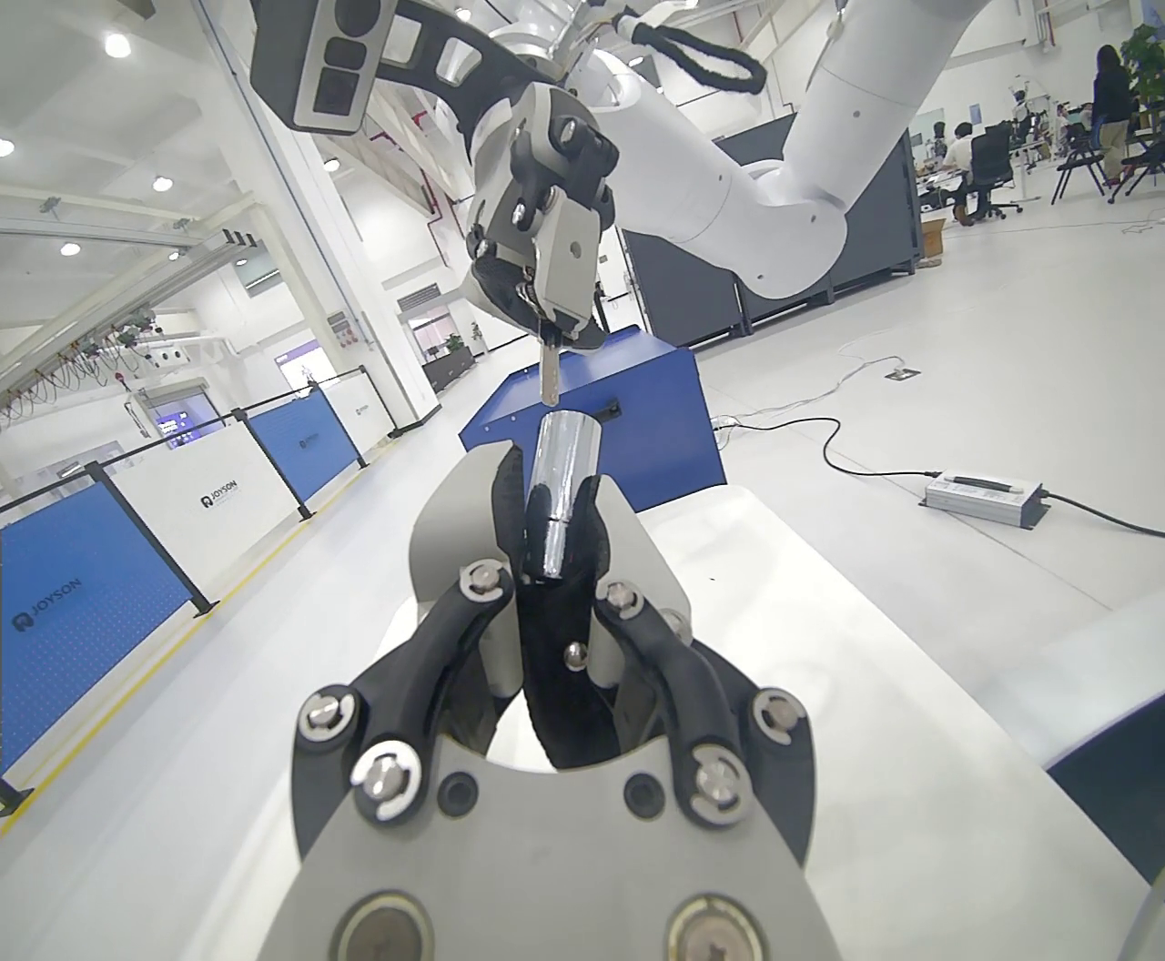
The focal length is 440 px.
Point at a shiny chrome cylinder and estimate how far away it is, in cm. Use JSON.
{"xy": [568, 435], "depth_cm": 12.1}
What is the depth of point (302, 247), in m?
5.202
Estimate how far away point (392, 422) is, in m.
6.830
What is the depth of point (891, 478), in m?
1.526
